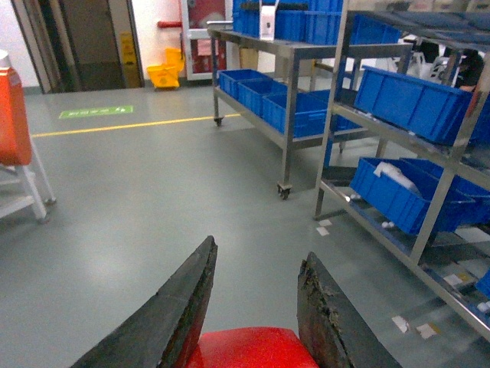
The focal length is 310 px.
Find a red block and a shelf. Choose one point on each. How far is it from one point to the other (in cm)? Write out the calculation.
Red block: at (243, 348), depth ~ 8.1 cm
Shelf: at (289, 115), depth ~ 164.7 cm
Offset in the image plane ~ 50.9 cm
Depth offset = 164.7 - 8.1 = 156.6 cm
Straight-line distance = sqrt(offset in the image plane**2 + depth offset**2) = sqrt(50.9**2 + 156.6**2) = 164.7 cm
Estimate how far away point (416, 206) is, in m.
1.209
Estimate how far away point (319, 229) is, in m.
1.664
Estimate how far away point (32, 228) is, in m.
1.649
